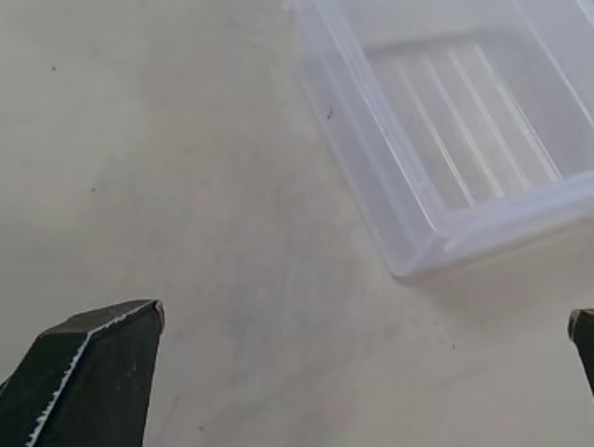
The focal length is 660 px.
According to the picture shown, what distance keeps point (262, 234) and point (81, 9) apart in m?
0.095

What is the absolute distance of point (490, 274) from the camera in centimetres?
21.3

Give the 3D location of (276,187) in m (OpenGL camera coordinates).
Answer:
(-0.006, 0.011, -0.207)

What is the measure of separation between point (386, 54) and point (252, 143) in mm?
67

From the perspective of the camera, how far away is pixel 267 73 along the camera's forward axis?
8.96 inches

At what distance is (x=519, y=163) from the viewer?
0.240m

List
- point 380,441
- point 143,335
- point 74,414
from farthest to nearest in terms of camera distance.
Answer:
point 380,441 → point 143,335 → point 74,414

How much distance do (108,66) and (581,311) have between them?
0.162 m

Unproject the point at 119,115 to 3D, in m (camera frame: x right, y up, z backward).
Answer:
(-0.053, 0.032, -0.202)

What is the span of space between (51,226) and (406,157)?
0.326 ft

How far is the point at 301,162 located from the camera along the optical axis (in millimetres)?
214

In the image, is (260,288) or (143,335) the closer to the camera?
(143,335)

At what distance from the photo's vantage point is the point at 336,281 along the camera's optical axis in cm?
19.7

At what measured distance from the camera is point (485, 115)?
0.808 feet

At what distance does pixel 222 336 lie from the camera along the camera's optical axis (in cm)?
17.8

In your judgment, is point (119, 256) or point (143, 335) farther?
point (119, 256)

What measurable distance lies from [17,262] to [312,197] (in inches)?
3.46

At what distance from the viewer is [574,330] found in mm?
102

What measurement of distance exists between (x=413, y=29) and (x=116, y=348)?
0.199m

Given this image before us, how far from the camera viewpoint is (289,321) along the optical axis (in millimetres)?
186

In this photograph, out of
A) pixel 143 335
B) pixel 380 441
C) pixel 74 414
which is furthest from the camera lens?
pixel 380 441

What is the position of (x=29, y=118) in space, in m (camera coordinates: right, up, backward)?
(-0.076, 0.030, -0.191)

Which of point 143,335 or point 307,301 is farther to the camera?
point 307,301
